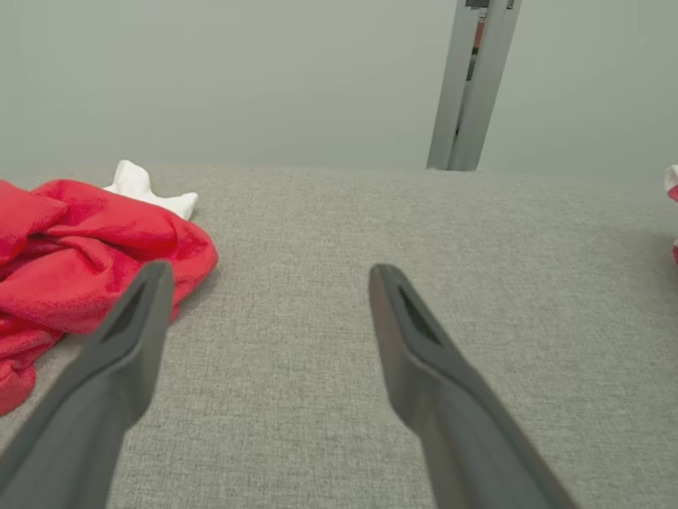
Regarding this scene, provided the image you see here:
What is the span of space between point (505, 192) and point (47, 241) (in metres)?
0.351

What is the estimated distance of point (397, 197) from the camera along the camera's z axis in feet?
1.320

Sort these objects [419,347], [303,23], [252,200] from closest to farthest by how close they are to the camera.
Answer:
[419,347]
[252,200]
[303,23]

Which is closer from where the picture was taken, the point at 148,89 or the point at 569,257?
the point at 569,257

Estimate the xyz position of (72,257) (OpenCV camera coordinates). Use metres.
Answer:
(-0.147, 0.002, 0.252)

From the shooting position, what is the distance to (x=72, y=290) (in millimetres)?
227

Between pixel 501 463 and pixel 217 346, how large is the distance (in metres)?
0.199

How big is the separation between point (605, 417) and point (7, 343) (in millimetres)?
277

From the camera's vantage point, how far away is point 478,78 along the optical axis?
715 mm

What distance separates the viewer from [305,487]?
7.67 inches

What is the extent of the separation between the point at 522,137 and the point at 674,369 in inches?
22.05

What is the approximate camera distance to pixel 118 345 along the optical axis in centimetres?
7.5

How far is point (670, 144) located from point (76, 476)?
90.5 cm

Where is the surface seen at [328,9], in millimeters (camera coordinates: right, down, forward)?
(-13, -322, 647)

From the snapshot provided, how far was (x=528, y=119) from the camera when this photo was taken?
2.465 ft

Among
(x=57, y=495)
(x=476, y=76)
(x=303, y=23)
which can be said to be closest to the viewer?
(x=57, y=495)

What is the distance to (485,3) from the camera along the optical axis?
66.2cm

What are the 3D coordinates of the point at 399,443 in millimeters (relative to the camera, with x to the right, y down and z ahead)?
(25, 80, 215)

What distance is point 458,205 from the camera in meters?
0.395

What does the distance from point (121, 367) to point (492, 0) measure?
0.717 metres

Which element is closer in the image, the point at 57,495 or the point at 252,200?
the point at 57,495

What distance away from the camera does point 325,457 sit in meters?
0.205
